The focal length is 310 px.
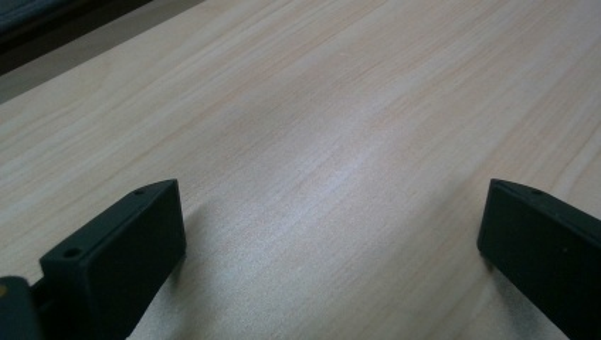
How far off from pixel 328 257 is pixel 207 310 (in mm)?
53

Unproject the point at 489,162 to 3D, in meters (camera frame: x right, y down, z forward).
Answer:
(0.091, -0.004, 0.147)

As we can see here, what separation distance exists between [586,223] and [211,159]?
140 millimetres

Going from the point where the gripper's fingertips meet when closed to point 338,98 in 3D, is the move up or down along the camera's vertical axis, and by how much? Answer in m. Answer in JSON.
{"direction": "up", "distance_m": 0.046}

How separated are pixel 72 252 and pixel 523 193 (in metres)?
0.11

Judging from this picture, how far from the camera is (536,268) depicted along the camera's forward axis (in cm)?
8.1

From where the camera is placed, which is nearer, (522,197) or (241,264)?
(522,197)

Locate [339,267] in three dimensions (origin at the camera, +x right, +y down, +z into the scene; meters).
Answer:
(0.016, 0.040, 0.128)

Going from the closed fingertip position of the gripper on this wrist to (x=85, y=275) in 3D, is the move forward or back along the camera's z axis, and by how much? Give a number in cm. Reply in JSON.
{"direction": "back", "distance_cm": 5.2}

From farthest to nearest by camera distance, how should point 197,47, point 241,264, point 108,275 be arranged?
point 197,47 → point 241,264 → point 108,275

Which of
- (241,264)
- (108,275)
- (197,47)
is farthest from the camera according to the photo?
(197,47)

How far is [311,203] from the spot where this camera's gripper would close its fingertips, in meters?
0.03

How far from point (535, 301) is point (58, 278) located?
0.373 feet

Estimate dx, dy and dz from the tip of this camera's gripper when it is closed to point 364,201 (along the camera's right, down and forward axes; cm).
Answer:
(2.0, 0.7, 2.7)

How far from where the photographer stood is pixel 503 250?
3.61 inches

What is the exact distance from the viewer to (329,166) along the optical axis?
149 millimetres

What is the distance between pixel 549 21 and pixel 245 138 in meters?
0.20

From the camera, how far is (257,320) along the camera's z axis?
120mm

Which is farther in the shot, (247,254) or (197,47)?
(197,47)

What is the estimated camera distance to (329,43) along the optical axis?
18.6 centimetres

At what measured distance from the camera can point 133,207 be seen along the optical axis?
0.08 metres

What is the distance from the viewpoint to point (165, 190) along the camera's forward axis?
8.9 cm

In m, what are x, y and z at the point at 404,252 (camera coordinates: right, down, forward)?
(0.044, 0.035, 0.129)

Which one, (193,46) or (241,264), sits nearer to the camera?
(241,264)

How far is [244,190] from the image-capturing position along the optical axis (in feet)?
0.48

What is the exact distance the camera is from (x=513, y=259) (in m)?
0.09

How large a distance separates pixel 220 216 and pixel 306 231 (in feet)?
0.13
